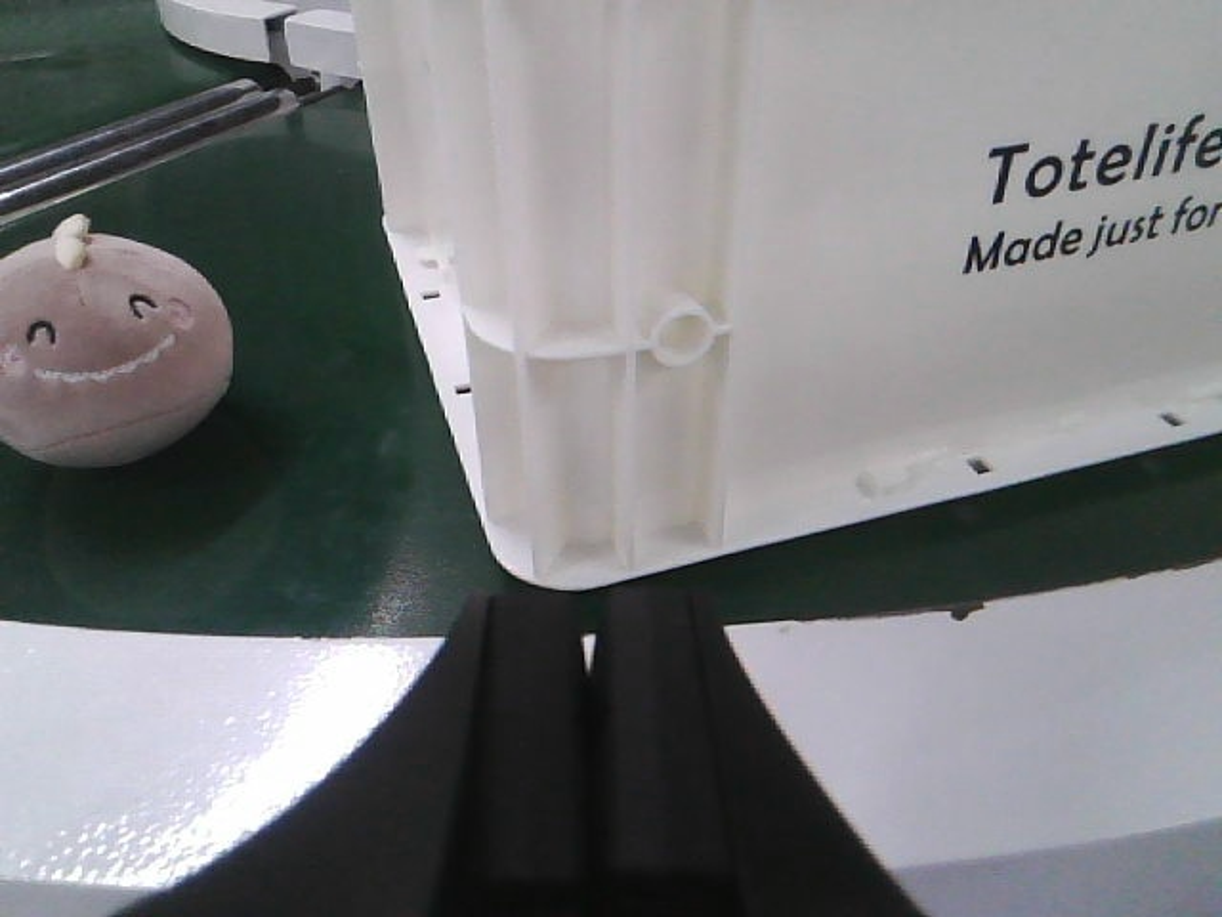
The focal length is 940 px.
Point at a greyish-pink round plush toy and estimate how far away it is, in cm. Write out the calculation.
Location: (117, 335)
Edges: (116, 237), (116, 463)
Span in the image = 463 − 237 = 226 px
Physical span ≈ 7.5 cm
Distance from the camera = focal length × physical span ÷ span in the image = 940 × 7.5 ÷ 226 = 31.2 cm
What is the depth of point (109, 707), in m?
0.248
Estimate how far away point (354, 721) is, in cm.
24.1
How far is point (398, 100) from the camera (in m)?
0.428
